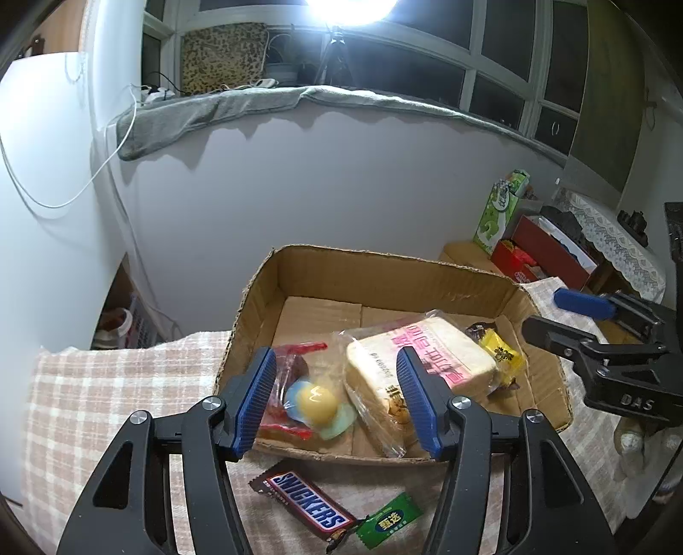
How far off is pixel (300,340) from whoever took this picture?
roughly 0.233m
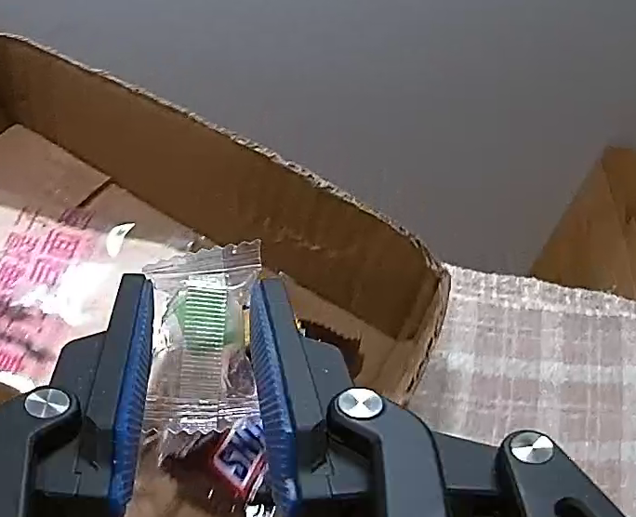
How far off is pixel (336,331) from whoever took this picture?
roughly 0.244m
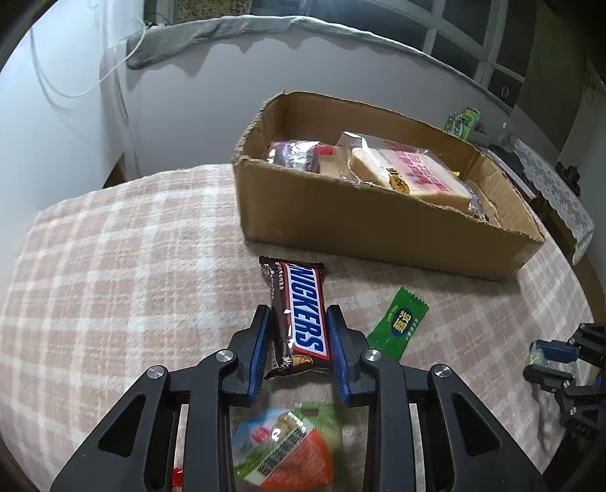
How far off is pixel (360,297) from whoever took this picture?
roughly 0.143m
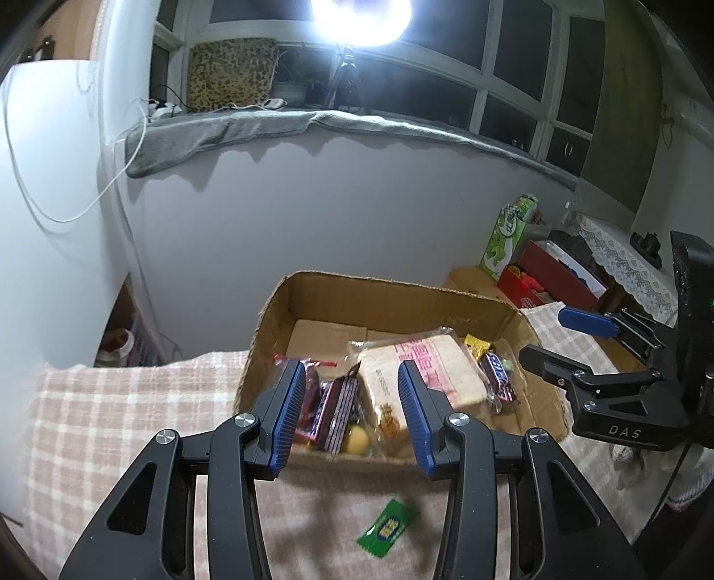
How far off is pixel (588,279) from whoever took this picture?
roughly 0.677m
